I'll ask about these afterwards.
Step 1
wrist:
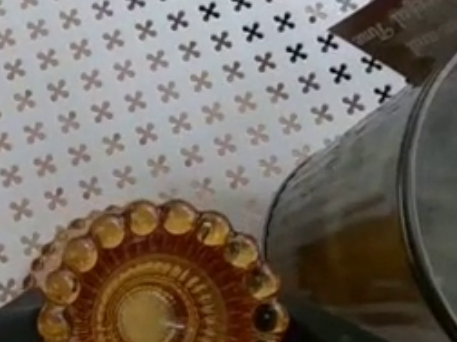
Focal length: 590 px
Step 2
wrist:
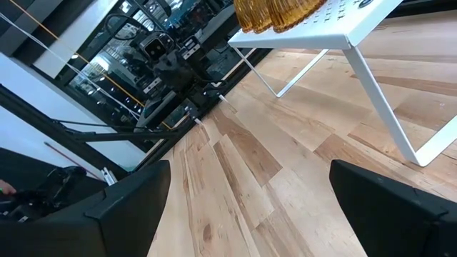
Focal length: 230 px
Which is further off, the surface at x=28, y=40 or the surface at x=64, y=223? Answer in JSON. {"answer": "surface at x=28, y=40"}
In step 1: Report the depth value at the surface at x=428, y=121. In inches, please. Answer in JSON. {"answer_in": 4.3}
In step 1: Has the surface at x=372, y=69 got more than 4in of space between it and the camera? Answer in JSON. {"answer": true}
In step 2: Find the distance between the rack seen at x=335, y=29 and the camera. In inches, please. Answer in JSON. {"answer_in": 6.3}
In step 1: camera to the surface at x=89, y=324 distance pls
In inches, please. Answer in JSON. {"answer_in": 3.5}
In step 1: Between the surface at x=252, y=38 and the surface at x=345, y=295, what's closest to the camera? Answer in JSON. {"answer": "surface at x=345, y=295"}
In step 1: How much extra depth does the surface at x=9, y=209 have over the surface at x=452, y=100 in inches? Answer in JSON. {"answer_in": 2.4}
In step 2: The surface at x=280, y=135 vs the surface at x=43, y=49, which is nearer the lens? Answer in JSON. {"answer": "surface at x=280, y=135"}
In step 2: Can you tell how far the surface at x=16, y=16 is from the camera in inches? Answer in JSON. {"answer_in": 109.6}
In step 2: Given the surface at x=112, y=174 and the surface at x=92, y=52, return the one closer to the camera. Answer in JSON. {"answer": "surface at x=112, y=174"}
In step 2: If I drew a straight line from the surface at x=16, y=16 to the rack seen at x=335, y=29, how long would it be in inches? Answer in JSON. {"answer_in": 155.8}
